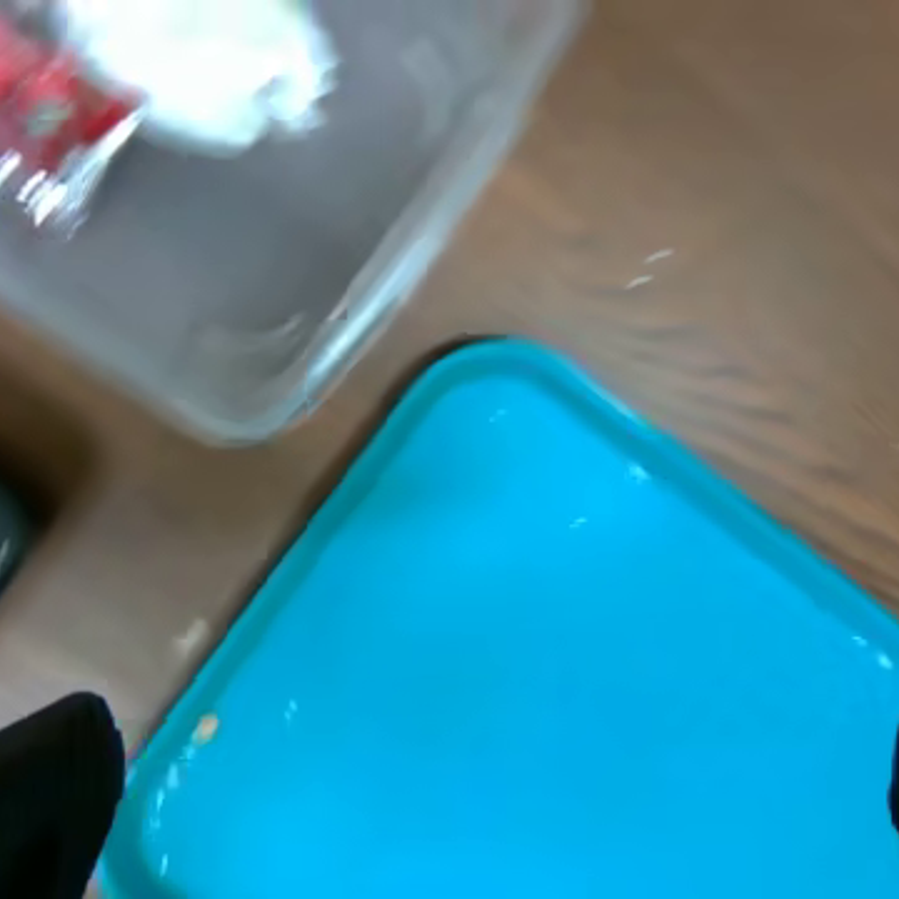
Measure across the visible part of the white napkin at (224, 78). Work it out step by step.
True size: about 7.5 cm
Edges: (108, 78), (333, 78)
Apparent size = 333 - 108 = 225 px
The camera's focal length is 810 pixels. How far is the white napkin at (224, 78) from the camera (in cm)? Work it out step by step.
Distance from the camera = focal length * true size / apparent size = 810 * 7.5 / 225 = 27.0 cm
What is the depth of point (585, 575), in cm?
37.3
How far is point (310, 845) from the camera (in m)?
0.359
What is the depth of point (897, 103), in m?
0.384
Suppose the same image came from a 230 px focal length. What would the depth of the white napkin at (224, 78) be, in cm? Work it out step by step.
Distance from the camera = focal length * true size / apparent size = 230 * 7.5 / 225 = 7.7 cm
